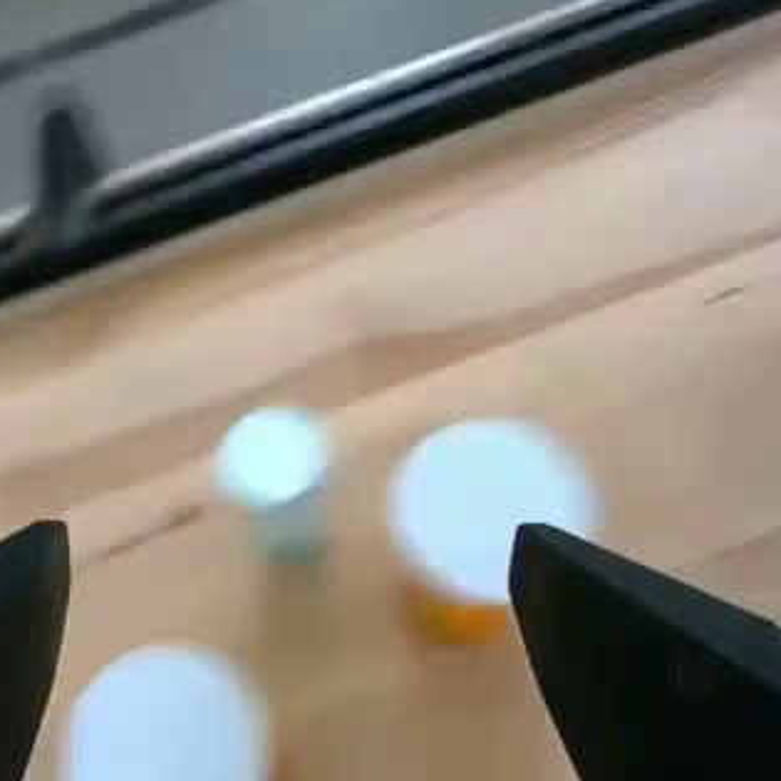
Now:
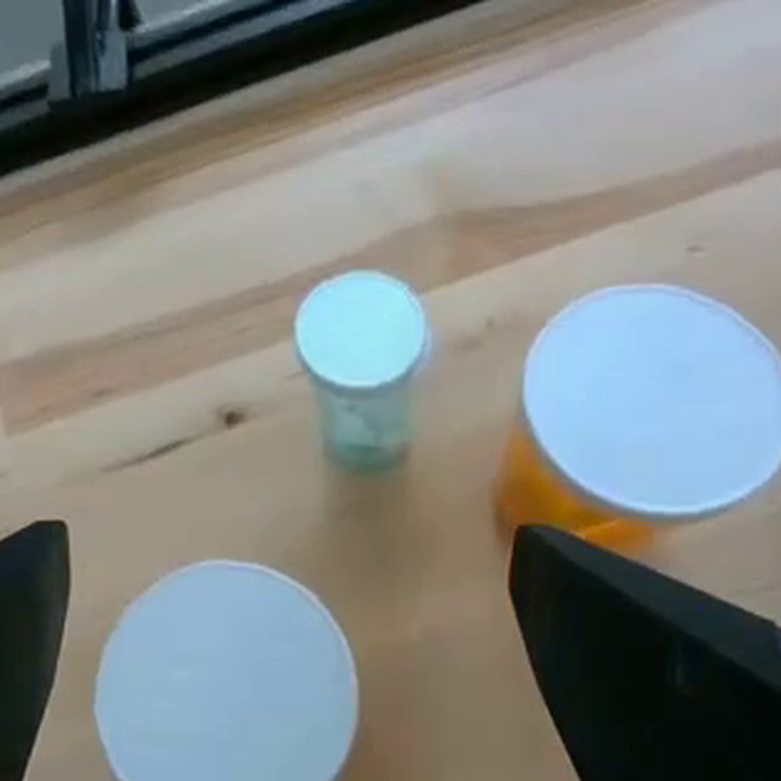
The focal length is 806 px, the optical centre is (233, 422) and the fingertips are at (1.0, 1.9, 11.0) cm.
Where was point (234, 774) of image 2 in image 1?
out of view
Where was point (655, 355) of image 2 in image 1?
[492, 479]
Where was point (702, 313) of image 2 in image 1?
[522, 447]
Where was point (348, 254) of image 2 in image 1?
[276, 376]
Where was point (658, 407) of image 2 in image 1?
[495, 519]
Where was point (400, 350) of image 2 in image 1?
[305, 469]
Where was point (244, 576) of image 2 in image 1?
[184, 656]
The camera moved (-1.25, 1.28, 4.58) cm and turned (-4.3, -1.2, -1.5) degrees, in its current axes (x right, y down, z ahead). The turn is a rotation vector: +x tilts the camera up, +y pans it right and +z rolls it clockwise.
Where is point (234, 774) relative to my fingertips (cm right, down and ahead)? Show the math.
Same point in image 1: out of view, so can't triangulate
Estimated depth ≈ 13.0 cm
Right of the camera = (x − centre x) × depth ÷ focal length = (234 − 233) × 13.0 ÷ 806 = 0.0 cm
Down from the camera = (y − centre y) × depth ÷ focal length = (774 − 422) × 13.0 ÷ 806 = 5.7 cm
From the fingertips = (right, down, depth) − fingertips = (0.0, 5.7, 13.0) − (1.0, 1.9, 11.0) = (-1.0, 3.8, 2.0) cm
Between the fingers? no
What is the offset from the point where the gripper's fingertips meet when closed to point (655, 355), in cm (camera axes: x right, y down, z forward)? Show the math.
Same point in image 1: (492, 479)
Lens distortion: small
With the camera's turn undone = (492, 479) rotated by (4.3, 1.2, 1.5) degrees = (509, 426)
Disparity in x = 509 − 655 = -146 px
Pixels from centre = 509 − 233 = 276 px
Depth = (focal length × move right − pixels from centre × move ahead) ÷ disparity = (806 × (-1.25) − 276 × 4.58) ÷ (-146) = (-1007.5 − 1264.08) ÷ (-146) = -2271.58 ÷ (-146) = 15.6 cm
Right of the camera = (x − centre x) × depth ÷ focal length = (655 − 233) × 15.6 ÷ 806 = 8.2 cm
Down from the camera = (y − centre y) × depth ÷ focal length = (355 − 422) × 15.6 ÷ 806 = -1.3 cm
From the fingertips = (right, down, depth) − fingertips = (8.2, -1.3, 15.6) − (1.0, 1.9, 11.0) = (7.2, -3.2, 4.6) cm
Between the fingers? no
